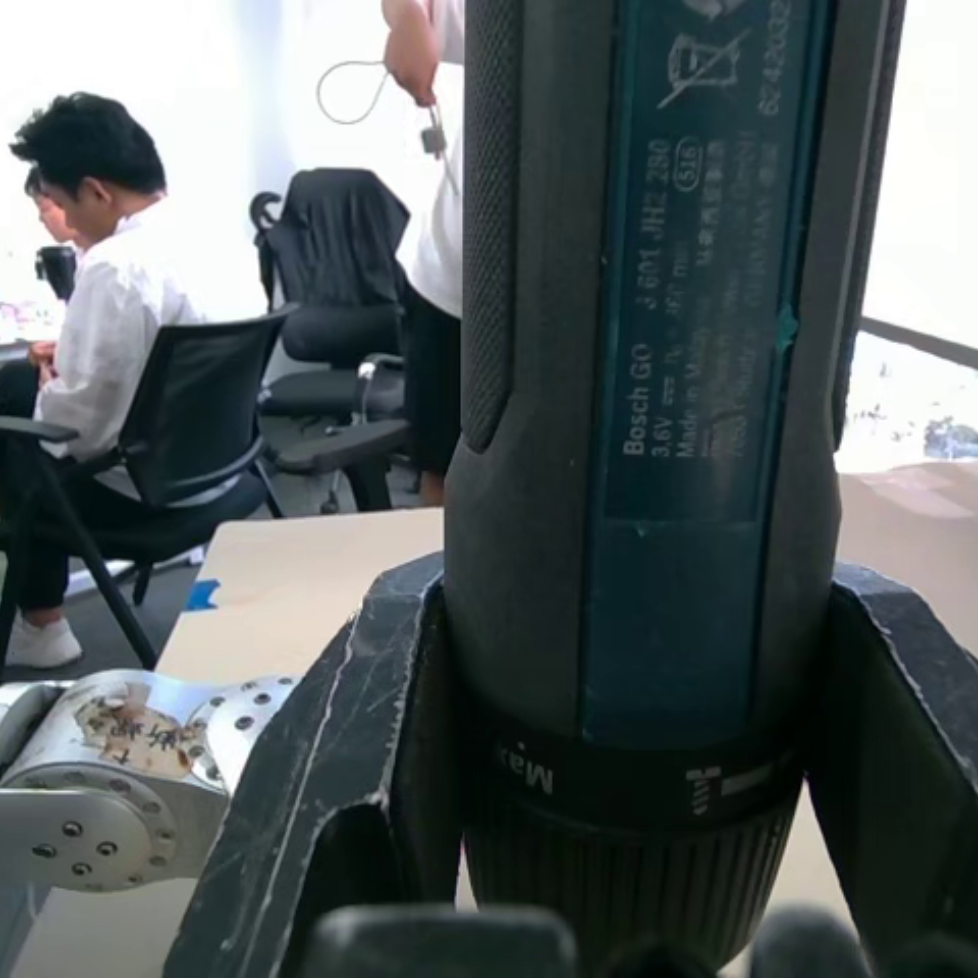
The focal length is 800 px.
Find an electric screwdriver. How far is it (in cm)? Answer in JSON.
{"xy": [673, 161], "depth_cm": 5.7}
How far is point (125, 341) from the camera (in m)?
1.386
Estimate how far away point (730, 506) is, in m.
0.063
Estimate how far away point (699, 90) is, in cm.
5.6
